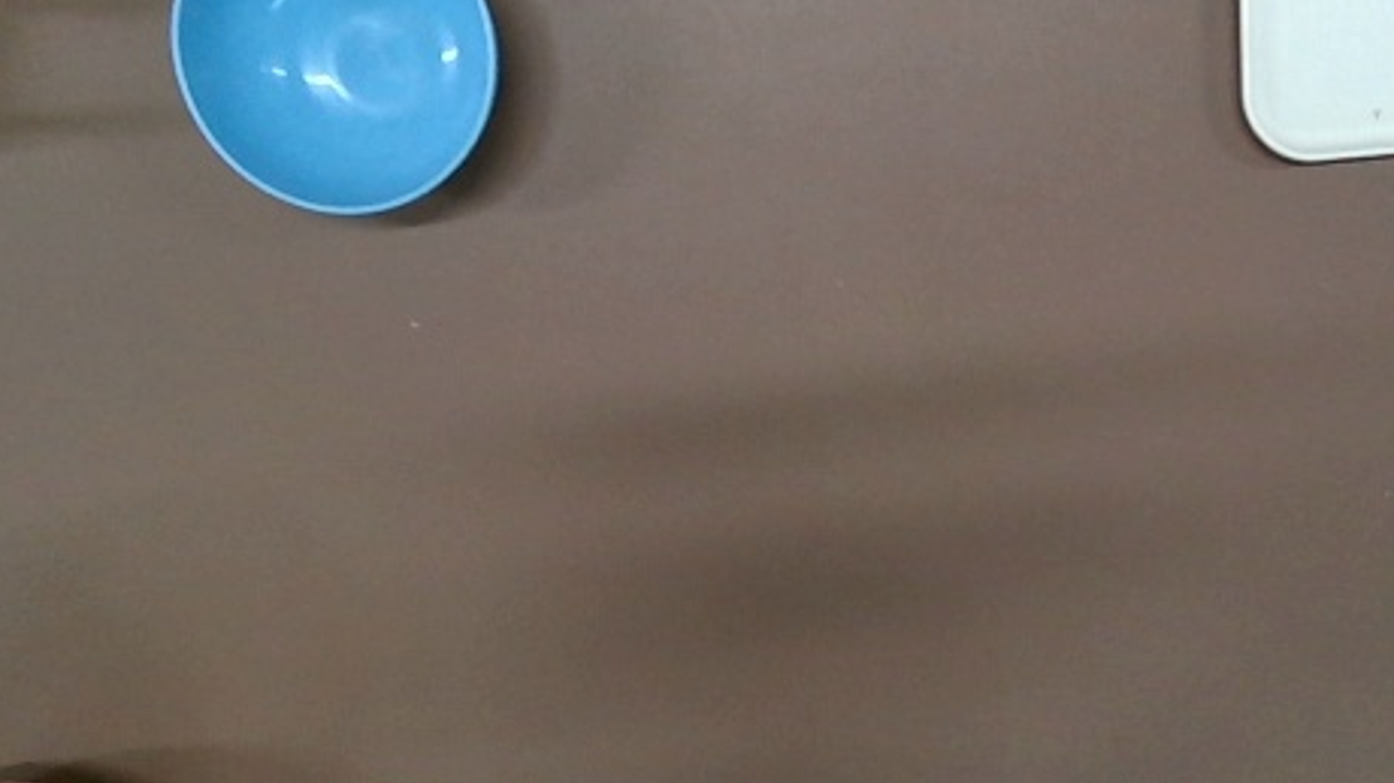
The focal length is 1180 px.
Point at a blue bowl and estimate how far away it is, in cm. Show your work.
Location: (331, 22)
Opposite edges: (173, 48), (494, 48)
Size in the image = 494 − 173 = 321 px
Actual size ≈ 12.9 cm
Distance = focal length × actual size ÷ size in the image = 1180 × 12.9 ÷ 321 = 47.4 cm
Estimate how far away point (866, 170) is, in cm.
55.1
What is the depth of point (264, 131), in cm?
51.2
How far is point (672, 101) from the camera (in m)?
0.543
